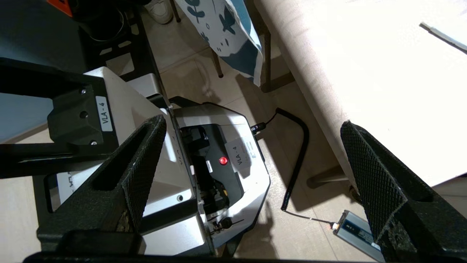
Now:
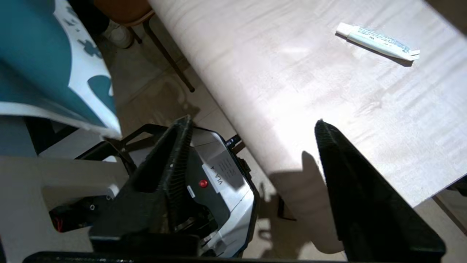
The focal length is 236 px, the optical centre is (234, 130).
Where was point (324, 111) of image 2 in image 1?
[400, 85]
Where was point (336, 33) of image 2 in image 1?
[421, 24]
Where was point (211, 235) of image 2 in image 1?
[218, 213]
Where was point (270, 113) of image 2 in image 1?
[352, 80]
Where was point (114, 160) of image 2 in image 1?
[165, 112]
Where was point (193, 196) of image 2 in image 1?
[210, 171]
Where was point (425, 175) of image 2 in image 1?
out of view
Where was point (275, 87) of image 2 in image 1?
[359, 59]
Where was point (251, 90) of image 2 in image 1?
[337, 58]
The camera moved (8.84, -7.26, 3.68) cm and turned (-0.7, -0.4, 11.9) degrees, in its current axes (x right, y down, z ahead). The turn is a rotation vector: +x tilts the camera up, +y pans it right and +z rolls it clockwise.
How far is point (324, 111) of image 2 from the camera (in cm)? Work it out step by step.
Same point in image 1: (400, 85)
Lens distortion: small
With the camera's turn undone = (400, 85) rotated by (0.7, 0.4, -11.9) degrees = (390, 48)
Disparity in x = 390 − 324 = 66 px
Pixels from centre = 390 − 234 = 156 px
Depth = (focal length × move right − pixels from centre × move ahead) / disparity = (236 × 8.84 − 156 × 3.68) / 66 = (2086.24 − 574.08) / 66 = 1512.16 / 66 = 22.9 cm
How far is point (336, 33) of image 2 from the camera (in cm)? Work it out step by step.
Same point in image 1: (421, 24)
Lens distortion: small
With the camera's turn undone = (421, 24) rotated by (0.7, 0.4, -11.9) degrees = (398, -17)
Disparity in x = 398 − 336 = 62 px
Pixels from centre = 398 − 234 = 164 px
Depth = (focal length × move right − pixels from centre × move ahead) / disparity = (236 × 8.84 − 164 × 3.68) / 62 = (2086.24 − 603.52) / 62 = 1482.72 / 62 = 23.9 cm
